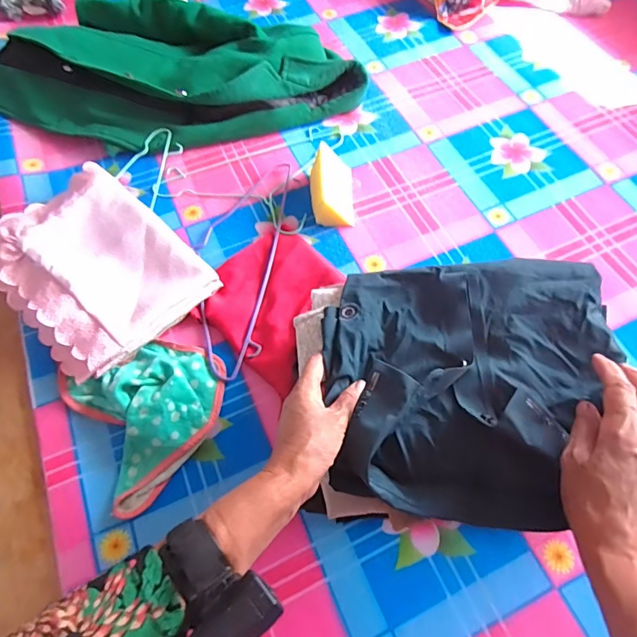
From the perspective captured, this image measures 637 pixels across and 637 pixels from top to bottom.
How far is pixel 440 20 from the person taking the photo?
1062 millimetres

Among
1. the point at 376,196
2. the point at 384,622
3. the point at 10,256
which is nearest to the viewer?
the point at 384,622

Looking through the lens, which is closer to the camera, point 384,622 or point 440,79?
point 384,622

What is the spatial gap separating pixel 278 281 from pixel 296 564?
0.40 metres

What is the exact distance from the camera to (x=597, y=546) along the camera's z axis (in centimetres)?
31.6

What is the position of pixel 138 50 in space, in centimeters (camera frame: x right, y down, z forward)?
(-36.3, -54.2, 89.9)

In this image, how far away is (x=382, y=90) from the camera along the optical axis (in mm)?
958

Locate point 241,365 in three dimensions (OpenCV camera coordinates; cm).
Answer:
(-11.5, 6.9, 69.2)

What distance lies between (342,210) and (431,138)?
0.27 metres

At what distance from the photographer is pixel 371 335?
47.4cm

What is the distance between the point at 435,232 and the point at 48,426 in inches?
26.35

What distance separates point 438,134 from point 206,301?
56.6cm

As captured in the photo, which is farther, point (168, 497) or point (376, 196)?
point (376, 196)

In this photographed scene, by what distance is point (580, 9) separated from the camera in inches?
41.41

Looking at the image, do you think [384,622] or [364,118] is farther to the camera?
[364,118]

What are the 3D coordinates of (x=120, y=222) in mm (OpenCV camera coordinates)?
(-324, -159, 744)

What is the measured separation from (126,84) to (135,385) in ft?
1.96

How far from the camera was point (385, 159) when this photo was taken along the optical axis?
88.2 cm

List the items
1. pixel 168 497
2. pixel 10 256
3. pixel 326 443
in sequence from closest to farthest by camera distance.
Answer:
1. pixel 326 443
2. pixel 168 497
3. pixel 10 256

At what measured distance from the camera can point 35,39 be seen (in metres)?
0.87

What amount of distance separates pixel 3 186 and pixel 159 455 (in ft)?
1.96

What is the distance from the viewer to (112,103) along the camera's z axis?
87.1cm

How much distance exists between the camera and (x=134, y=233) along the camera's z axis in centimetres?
73.5
